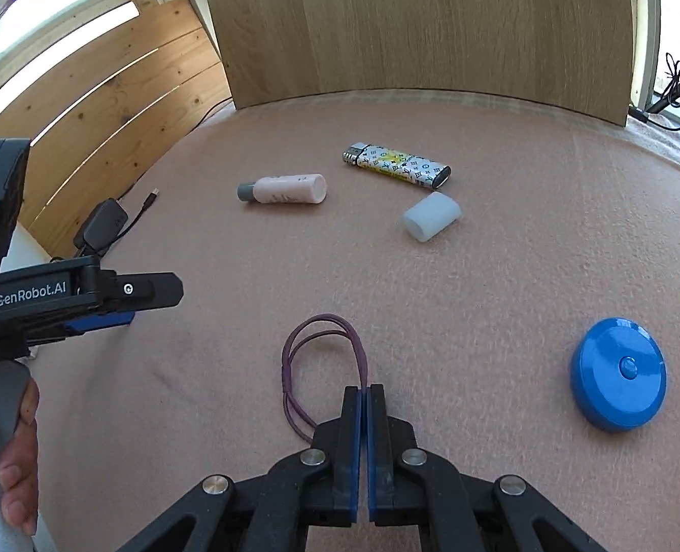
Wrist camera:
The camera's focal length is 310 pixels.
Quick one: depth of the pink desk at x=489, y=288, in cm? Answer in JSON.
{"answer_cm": 13.8}

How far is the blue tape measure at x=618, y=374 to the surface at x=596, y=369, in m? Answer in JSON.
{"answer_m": 0.012}

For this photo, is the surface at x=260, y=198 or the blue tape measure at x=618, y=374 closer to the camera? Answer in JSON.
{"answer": "blue tape measure at x=618, y=374"}

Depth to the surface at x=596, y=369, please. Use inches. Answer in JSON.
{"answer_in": 3.5}

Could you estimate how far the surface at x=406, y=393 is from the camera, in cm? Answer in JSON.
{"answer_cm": 12.0}

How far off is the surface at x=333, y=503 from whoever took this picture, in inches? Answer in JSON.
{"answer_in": 2.3}

